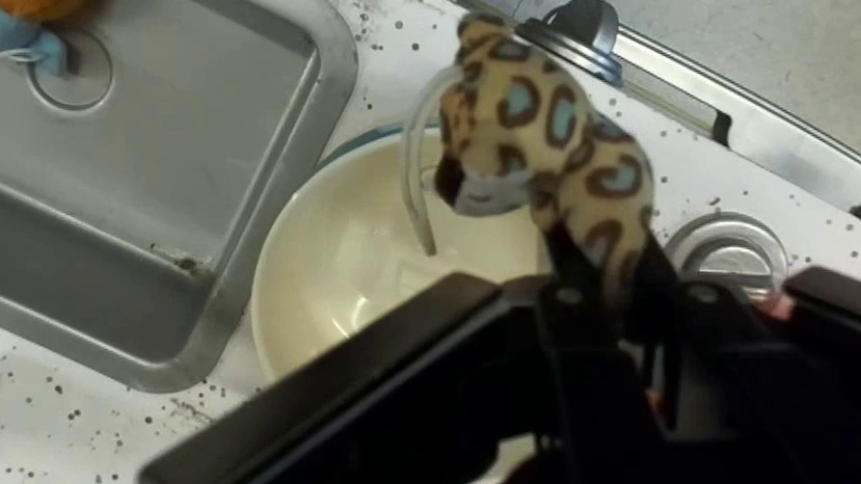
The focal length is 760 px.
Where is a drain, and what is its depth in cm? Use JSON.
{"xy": [74, 91], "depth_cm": 36.9}
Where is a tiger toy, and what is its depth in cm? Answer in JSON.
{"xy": [536, 152], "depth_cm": 14.7}
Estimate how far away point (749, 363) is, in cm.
10.1
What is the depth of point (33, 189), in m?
0.380
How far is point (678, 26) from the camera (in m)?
0.863
